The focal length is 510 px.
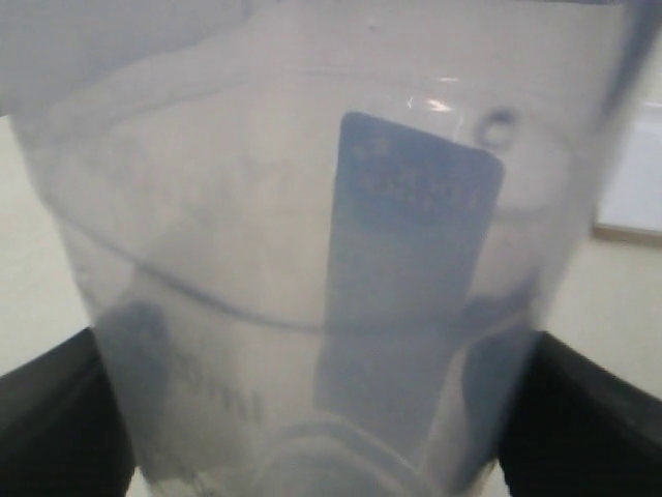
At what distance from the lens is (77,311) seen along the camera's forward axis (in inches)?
8.70

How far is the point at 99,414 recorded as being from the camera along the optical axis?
85 millimetres

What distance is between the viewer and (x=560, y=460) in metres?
0.082

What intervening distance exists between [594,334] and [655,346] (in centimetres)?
2.2

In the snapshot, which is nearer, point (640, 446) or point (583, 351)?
point (640, 446)

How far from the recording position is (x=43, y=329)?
0.212m

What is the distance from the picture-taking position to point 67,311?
0.221 m

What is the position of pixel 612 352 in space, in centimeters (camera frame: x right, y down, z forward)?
(11.0, 4.9, 19.9)

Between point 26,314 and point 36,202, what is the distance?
3.85 inches

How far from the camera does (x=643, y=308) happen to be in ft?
0.717

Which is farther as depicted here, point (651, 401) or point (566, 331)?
point (566, 331)

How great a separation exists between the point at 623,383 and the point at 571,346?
5.09 inches

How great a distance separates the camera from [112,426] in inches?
3.57

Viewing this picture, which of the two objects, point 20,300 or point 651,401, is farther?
point 20,300

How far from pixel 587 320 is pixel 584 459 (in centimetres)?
15.5

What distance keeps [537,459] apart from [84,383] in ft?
0.251

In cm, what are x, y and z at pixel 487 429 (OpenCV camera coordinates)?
(3.4, 4.4, 11.1)

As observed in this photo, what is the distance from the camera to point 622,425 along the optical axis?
0.069 m

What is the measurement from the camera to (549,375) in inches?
3.37

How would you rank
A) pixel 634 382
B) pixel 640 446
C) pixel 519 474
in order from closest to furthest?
pixel 640 446 < pixel 519 474 < pixel 634 382

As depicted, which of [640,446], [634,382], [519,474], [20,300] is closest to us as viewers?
[640,446]

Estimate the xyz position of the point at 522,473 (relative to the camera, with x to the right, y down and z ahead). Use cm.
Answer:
(3.6, 4.6, 9.5)

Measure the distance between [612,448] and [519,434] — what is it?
0.101 feet
